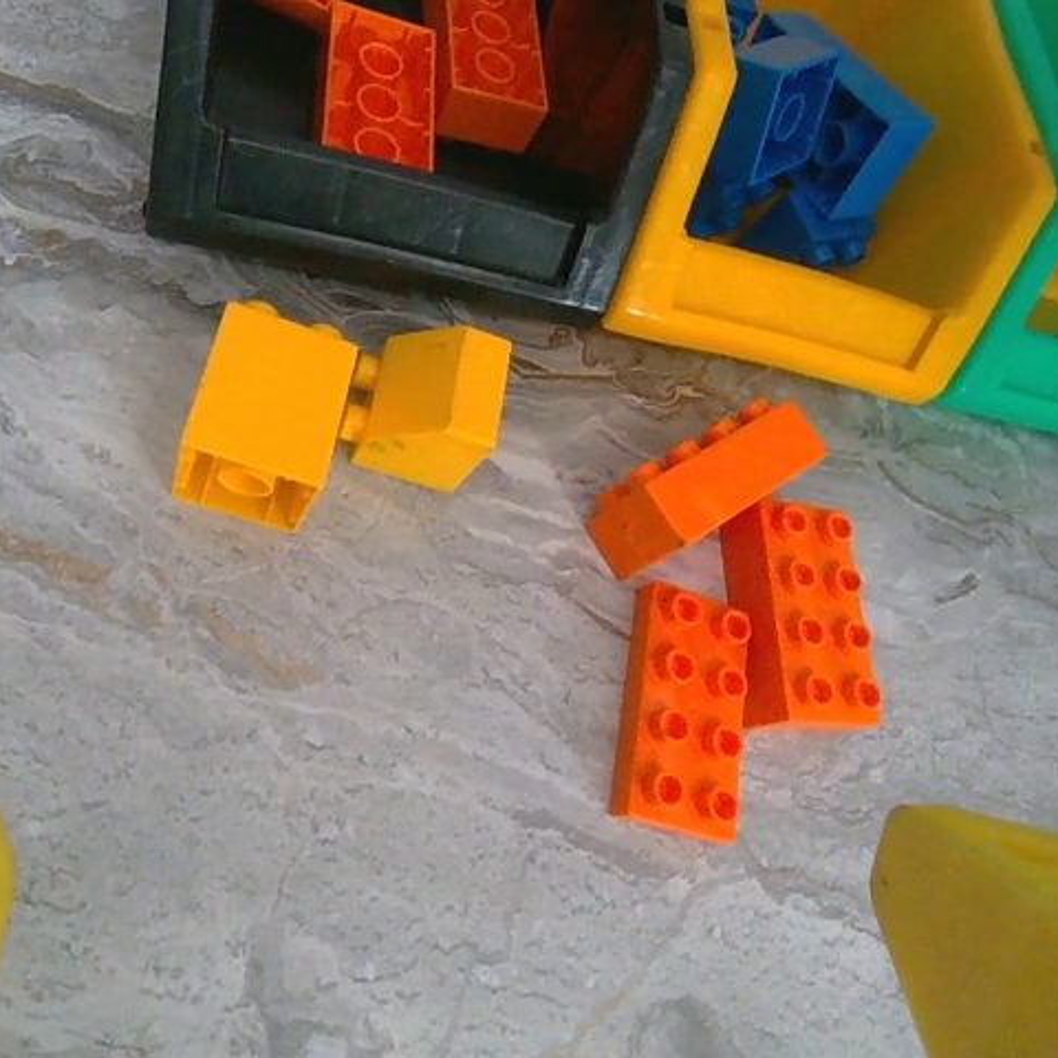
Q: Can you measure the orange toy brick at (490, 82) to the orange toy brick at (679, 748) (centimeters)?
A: About 20.0 cm.
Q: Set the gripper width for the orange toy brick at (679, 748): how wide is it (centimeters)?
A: About 3.3 cm.
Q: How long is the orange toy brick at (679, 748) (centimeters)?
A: About 6.0 cm.
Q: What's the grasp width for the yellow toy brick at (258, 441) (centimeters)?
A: About 3.1 cm.
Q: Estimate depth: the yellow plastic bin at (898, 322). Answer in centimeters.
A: About 25.8 cm.
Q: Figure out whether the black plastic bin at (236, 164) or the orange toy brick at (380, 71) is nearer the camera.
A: The black plastic bin.
